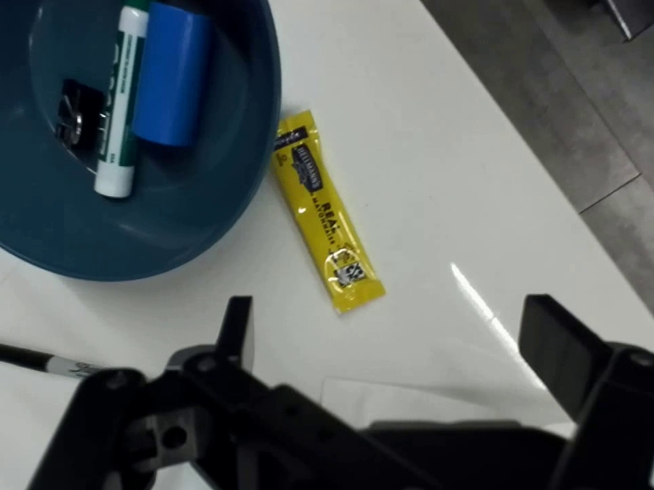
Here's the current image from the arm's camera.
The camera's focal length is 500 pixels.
What's the distance to the blue block near (173, 75) from the camera position?
=> ~22.9 cm
Please determine how far apart the green-and-white marker near (123, 102) and the spot at pixel (520, 93) are.
=> ~93.6 cm
The mayonnaise packet near (327, 211) is how far from the blue block near (173, 75)?
=> ~10.0 cm
Work out how far the black clip near (78, 116) is from the spot at pixel (275, 290).
=> ~14.1 cm
